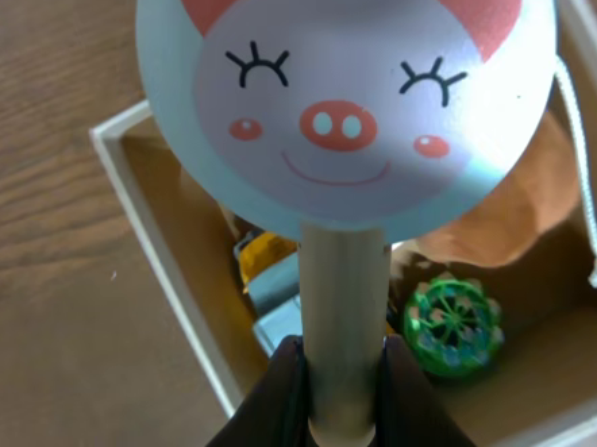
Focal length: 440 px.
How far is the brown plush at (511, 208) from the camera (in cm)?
19.1
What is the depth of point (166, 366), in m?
0.272
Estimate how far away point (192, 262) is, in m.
0.189
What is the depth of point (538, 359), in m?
0.218
